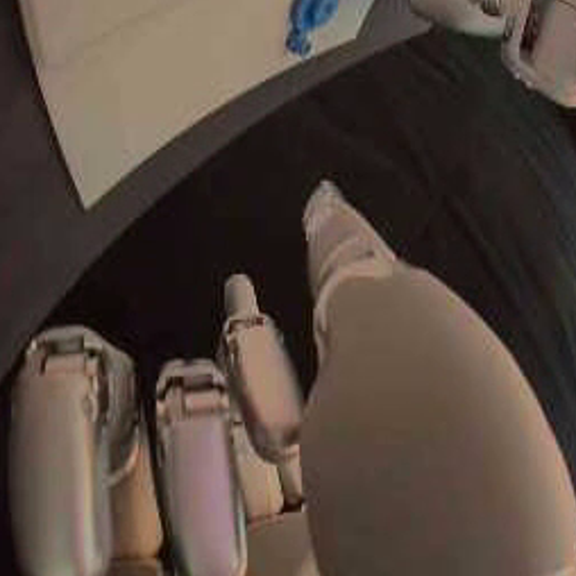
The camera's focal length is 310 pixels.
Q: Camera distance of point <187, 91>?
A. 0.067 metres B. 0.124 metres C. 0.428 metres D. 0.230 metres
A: D.
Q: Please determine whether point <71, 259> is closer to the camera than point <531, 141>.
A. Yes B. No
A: A.
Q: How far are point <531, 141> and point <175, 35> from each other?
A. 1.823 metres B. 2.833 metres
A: A.
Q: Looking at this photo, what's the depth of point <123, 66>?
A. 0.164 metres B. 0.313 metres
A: A.
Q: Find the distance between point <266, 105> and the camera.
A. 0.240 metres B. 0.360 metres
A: B.
